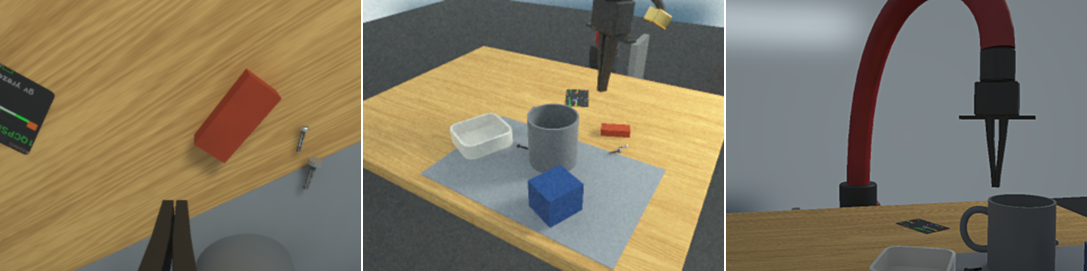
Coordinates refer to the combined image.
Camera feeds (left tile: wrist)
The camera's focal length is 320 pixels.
> Is the spot at pixel column 117, row 17 more in the foreground than the spot at pixel column 20, row 231?
(A) Yes
(B) No
A
> For this image, determine the depth of the block at column 235, row 116.
(A) 114 millimetres
(B) 190 millimetres
(C) 319 millimetres
B
> In this picture, how far from the camera is the bolt at column 302, row 136?
(A) 365 millimetres
(B) 206 millimetres
B
> Estimate the camera's range to the spot at pixel column 309, row 140.
(A) 755 millimetres
(B) 212 millimetres
(C) 400 millimetres
B
> How far is the spot at pixel column 33, row 132 from where the picture was taken?
(A) 466 millimetres
(B) 217 millimetres
B
> In this picture, how far from the camera is the spot at pixel column 237, row 189?
(A) 399 millimetres
(B) 232 millimetres
B
> Depth of the spot at pixel column 179, row 176 from the viewer?
(A) 326 millimetres
(B) 229 millimetres
B
